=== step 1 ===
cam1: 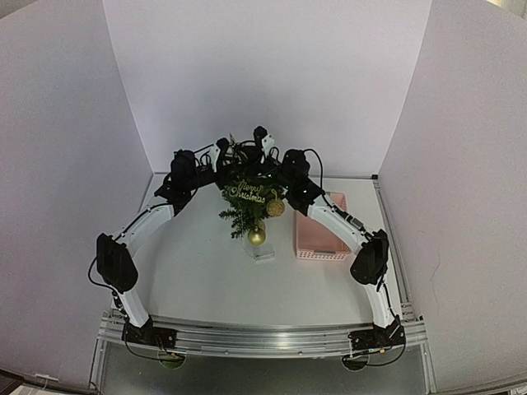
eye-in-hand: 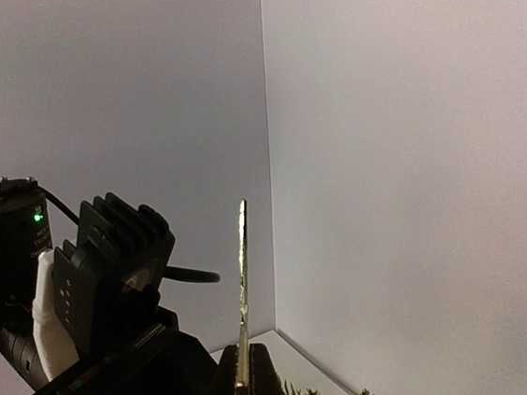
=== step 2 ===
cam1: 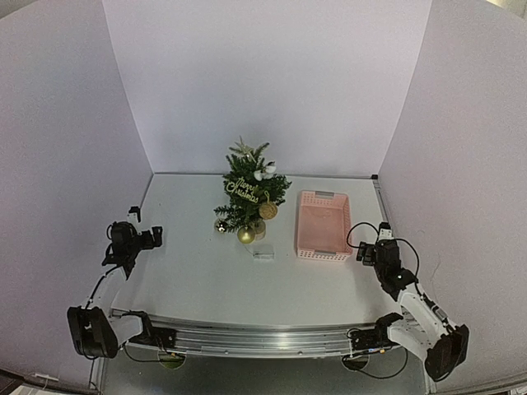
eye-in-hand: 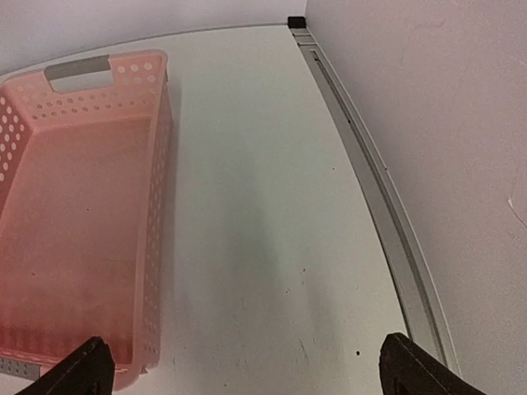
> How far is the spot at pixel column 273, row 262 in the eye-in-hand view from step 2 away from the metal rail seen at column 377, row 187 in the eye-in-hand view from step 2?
14.5 cm
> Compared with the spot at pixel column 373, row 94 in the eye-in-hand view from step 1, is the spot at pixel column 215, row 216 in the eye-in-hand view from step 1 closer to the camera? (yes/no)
no
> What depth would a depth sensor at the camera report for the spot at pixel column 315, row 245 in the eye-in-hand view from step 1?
59.6 cm
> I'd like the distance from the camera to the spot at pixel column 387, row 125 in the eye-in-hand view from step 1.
41.7 cm
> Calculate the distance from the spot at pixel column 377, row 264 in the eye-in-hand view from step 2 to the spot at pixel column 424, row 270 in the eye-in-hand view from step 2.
6.1 cm
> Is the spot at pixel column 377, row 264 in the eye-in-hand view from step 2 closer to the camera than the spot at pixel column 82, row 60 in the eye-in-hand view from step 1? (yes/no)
yes
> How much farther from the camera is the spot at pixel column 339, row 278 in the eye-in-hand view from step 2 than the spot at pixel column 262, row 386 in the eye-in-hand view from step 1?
19.8 cm
